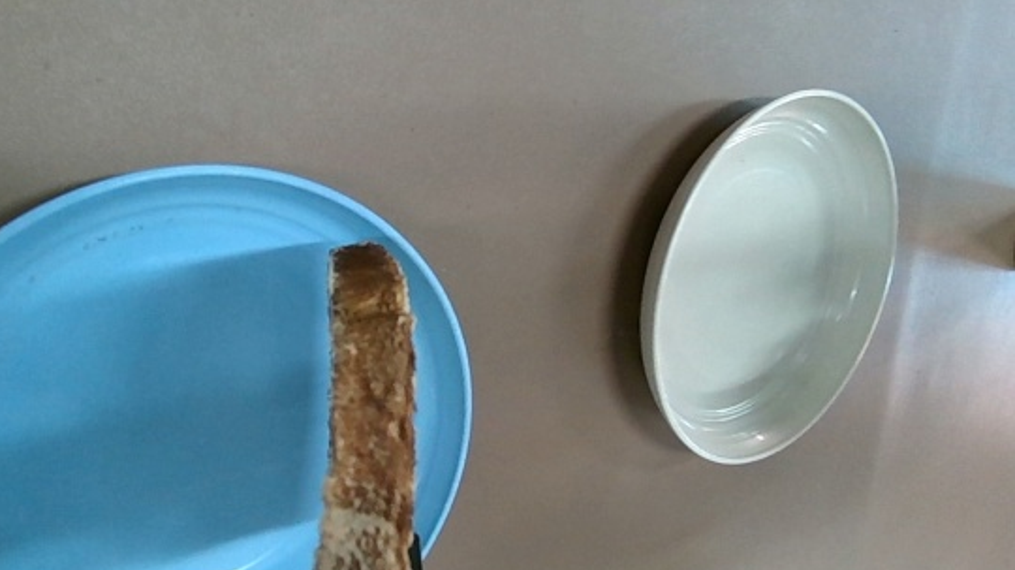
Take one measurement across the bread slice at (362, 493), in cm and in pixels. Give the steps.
Physical size ≈ 1.6 cm
Opposite edges: (324, 492), (412, 496)
Size in the image = √((412 − 324)² + (496 − 492)²) = 88 px
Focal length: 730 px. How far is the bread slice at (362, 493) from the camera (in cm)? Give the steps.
Depth = focal length × physical size ÷ size in the image = 730 × 1.6 ÷ 88 = 13.3 cm
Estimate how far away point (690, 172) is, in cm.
34.1
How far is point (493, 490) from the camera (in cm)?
34.1
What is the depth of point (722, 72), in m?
0.353
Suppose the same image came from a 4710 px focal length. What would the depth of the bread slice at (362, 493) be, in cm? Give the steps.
Depth = focal length × physical size ÷ size in the image = 4710 × 1.6 ÷ 88 = 85.6 cm
